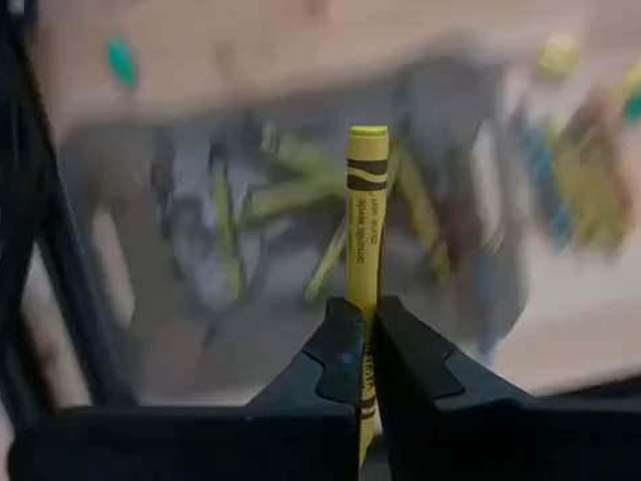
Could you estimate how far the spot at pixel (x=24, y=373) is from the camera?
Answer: 27.7cm
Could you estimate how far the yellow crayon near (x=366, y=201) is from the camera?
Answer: 9.1cm
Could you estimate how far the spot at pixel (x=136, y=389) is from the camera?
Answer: 29.0cm
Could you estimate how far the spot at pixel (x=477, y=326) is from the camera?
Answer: 28.9cm
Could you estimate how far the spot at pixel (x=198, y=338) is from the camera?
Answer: 28.6cm
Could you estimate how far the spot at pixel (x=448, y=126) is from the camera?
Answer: 26.8cm
